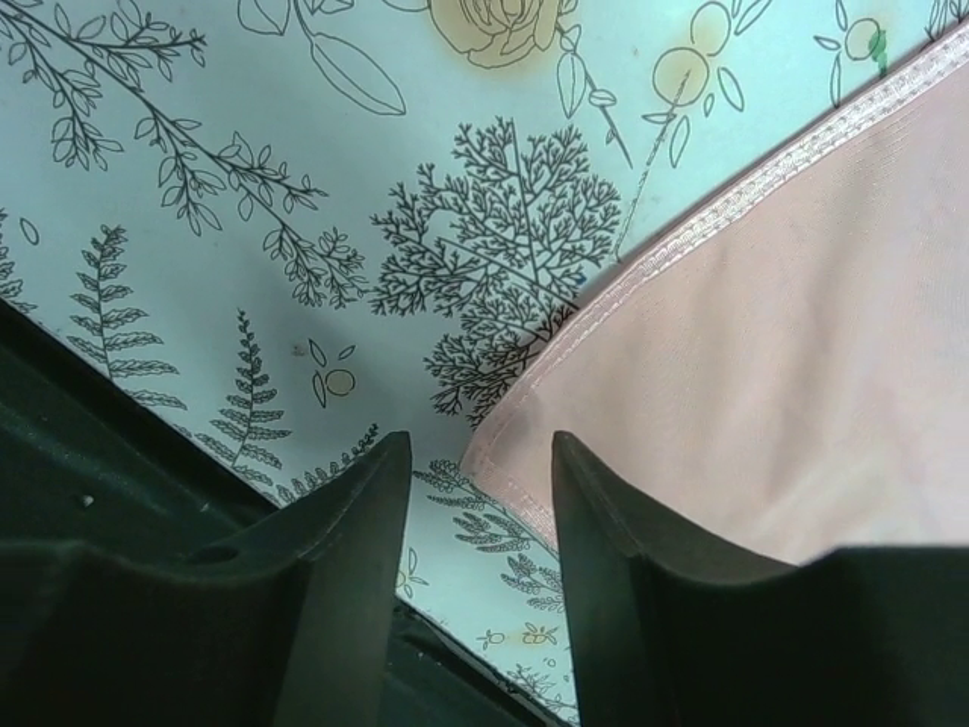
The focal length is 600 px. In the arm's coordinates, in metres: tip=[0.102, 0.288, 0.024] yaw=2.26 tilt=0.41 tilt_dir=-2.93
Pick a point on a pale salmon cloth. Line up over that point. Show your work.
Pale salmon cloth: pixel (768, 374)
Going straight down, the gripper lands at: (472, 422)
Offset right in the image ≈ 0.087 m
Offset up in the image ≈ 0.005 m
Image right, in the arm's axes = (cos(yaw), sin(yaw)) = (cos(2.26), sin(2.26)) = (-0.636, 0.772)
Image up, in the arm's axes = (-sin(yaw), cos(yaw)) = (-0.772, -0.636)
Move = offset right * image right + offset up * image up = 0.087 * (-0.636, 0.772) + 0.005 * (-0.772, -0.636) = (-0.059, 0.064) m
New position = tip + move = (0.102, 0.288) + (-0.059, 0.064) = (0.043, 0.352) m
Distance to move = sqrt((-0.059)^2 + 0.064^2) = 0.087 m
Already lined up (within 0.02 m)? 0.087 >= 0.02, so no
